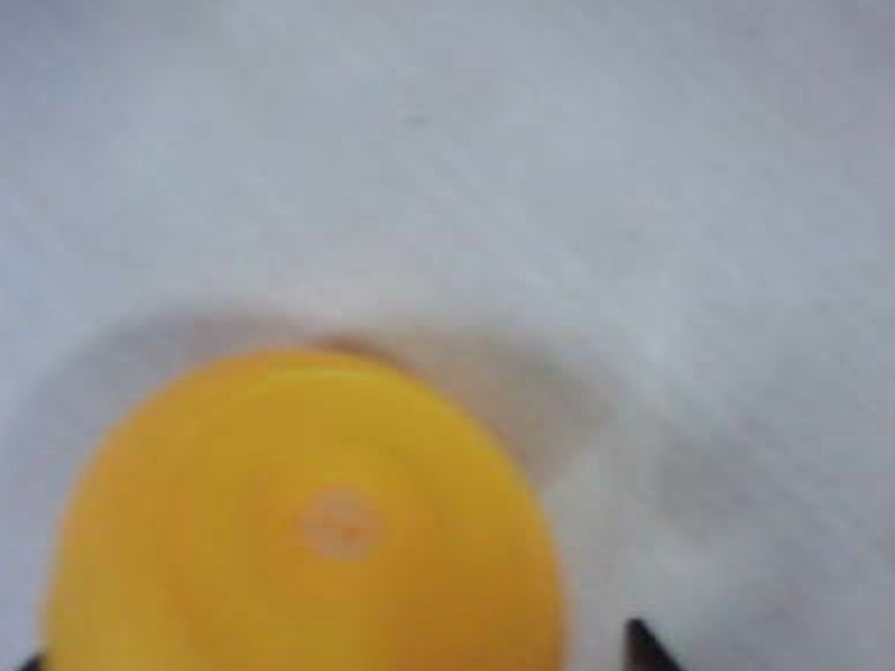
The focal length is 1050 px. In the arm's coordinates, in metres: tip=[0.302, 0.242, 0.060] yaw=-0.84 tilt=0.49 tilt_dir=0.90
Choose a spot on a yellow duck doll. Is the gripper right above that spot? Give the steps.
Yellow duck doll: at (307, 566)
Where the gripper would land: (367, 637)
Error right in the image ≈ -0.004 m
Error up in the image ≈ 0.009 m
Image right, in the arm's axes = (cos(yaw), sin(yaw)) = (cos(-0.84), sin(-0.84)) = (0.667, -0.745)
Image up, in the arm's axes = (-sin(yaw), cos(yaw)) = (0.745, 0.667)
Move = error right · image right + error up · image up = -0.004 · (0.667, -0.745) + 0.009 · (0.745, 0.667) = (0.004, 0.009) m
Target = tip + move = (0.302, 0.242) + (0.004, 0.009) = (0.306, 0.251) m
Length of the move = √(0.004² + 0.009²) = 0.010 m
Lined up (within 0.02 m)? 0.010 < 0.02, so yes
